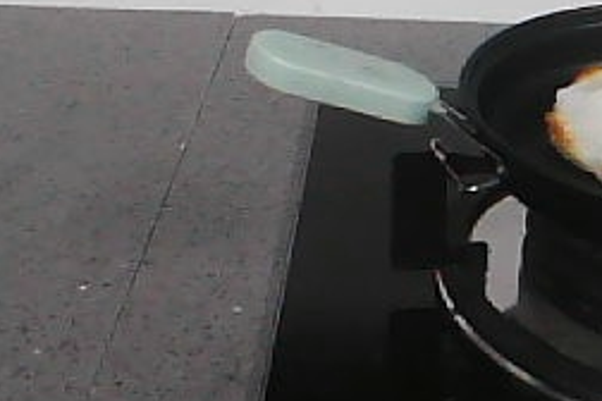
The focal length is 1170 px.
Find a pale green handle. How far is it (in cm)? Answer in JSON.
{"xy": [302, 65], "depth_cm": 37.2}
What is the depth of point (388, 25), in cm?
70.6
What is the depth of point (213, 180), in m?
0.535
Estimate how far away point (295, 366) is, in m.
0.413
